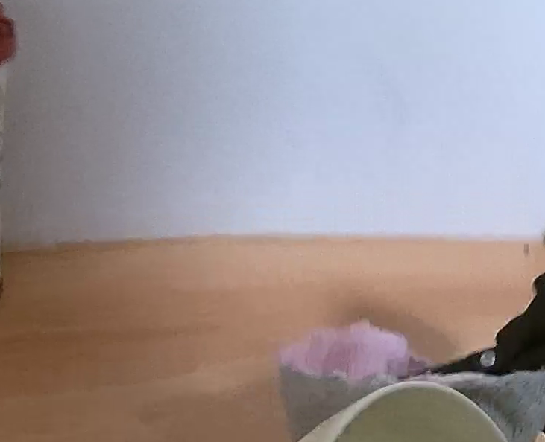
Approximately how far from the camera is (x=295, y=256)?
0.465 metres

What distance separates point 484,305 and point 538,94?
0.207 m

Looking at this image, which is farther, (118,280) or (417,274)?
(417,274)

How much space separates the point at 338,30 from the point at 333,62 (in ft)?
0.086

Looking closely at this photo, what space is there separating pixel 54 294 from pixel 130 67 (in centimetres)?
16.4

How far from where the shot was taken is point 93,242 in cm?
42.3

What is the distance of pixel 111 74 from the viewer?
353mm

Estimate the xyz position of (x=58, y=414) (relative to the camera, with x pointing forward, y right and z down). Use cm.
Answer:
(28.7, -12.3, 10.6)

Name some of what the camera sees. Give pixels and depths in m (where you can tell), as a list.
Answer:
- wooden table [133, 363]: 0.333 m
- cloth [341, 370]

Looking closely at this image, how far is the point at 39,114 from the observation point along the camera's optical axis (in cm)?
35.0

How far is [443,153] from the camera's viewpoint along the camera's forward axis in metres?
0.485

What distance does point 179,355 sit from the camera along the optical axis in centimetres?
34.7

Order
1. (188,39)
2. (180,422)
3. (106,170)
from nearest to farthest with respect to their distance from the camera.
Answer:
(180,422), (188,39), (106,170)

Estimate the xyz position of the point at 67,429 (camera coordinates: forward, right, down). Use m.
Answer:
(0.281, -0.116, 0.113)

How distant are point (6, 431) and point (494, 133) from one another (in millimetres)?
461

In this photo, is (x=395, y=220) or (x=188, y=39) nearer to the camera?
(x=188, y=39)

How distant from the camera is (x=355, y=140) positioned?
17.63 inches

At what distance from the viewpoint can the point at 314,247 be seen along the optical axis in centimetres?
48.2
